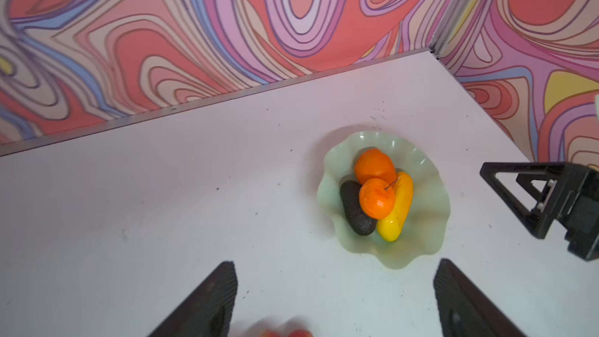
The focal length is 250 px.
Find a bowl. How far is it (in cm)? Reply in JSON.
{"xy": [422, 237], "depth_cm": 41.0}
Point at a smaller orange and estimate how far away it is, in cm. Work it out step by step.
Location: (378, 197)
Opposite edges: (368, 216), (384, 181)
Span in the image = √((384 - 368)² + (216 - 181)²) = 38 px
Real span ≈ 5.7 cm
Distance from the camera = focal length · real span / span in the image = 250 · 5.7 / 38 = 37.5 cm
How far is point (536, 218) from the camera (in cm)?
21.9
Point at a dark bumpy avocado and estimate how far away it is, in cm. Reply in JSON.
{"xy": [363, 223], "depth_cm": 39.9}
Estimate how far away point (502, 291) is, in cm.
41.9
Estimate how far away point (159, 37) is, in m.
0.44
